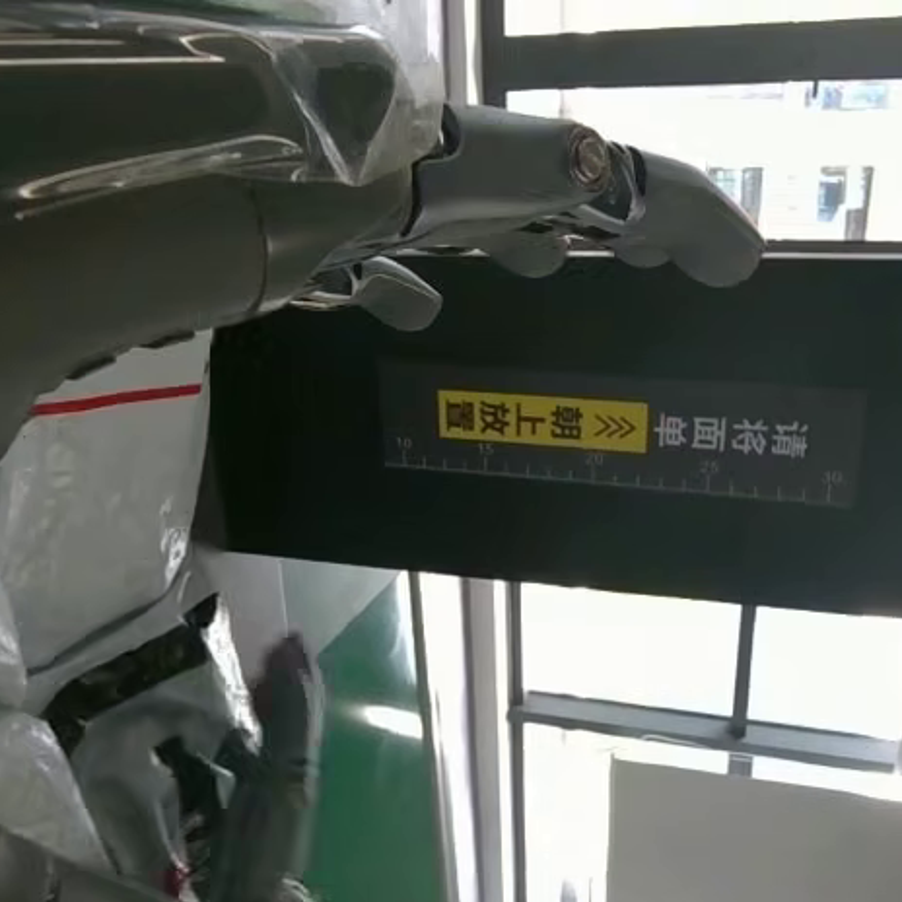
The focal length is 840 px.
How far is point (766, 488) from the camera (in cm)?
33.6
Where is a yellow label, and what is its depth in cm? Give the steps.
Pixel: (483, 416)
Edge pixels: (438, 415), (648, 428)
Span in pixels = √((648 − 438)² + (428 − 415)²) = 210 px
Real span ≈ 8.8 cm
Distance from the camera = focal length × real span ÷ span in pixels = 840 × 8.8 ÷ 210 = 35.2 cm
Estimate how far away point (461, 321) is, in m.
0.34
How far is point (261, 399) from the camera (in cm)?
37.6
